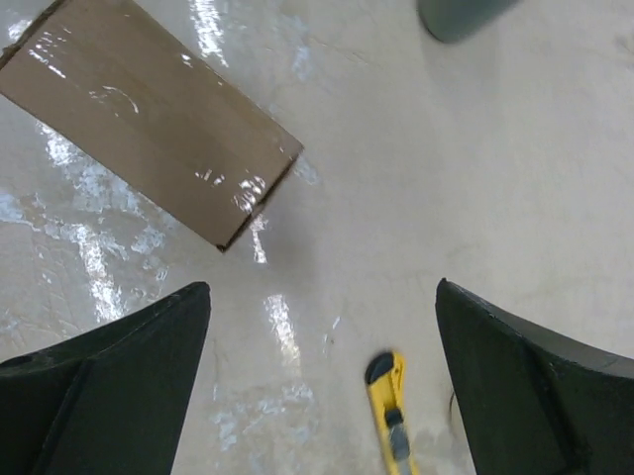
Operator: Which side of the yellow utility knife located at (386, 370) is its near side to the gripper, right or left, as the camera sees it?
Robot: left
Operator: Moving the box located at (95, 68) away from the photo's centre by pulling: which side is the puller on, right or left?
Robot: left
